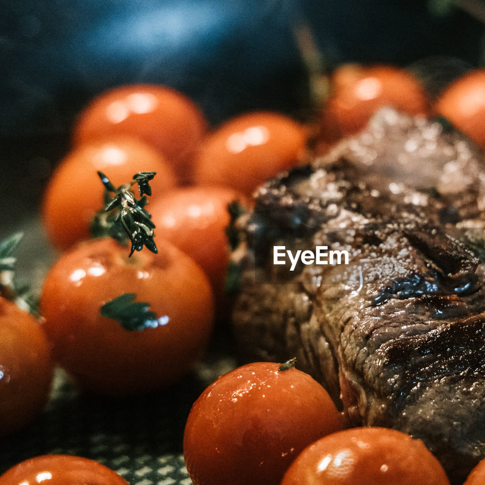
The cherry tomato @ x=109, y=338 is at a depth of 194 mm.
From the green herb garnish @ x=126, y=213 to the cherry tomato @ x=109, y=338 it is 28 mm.
Relative to the camera, the grilled steak sits at a depth of 186 mm.
The depth at the green herb garnish @ x=126, y=213 is 178 mm.
Of the pair the surface at x=303, y=424 and the surface at x=174, y=332, the one farther out is the surface at x=174, y=332.
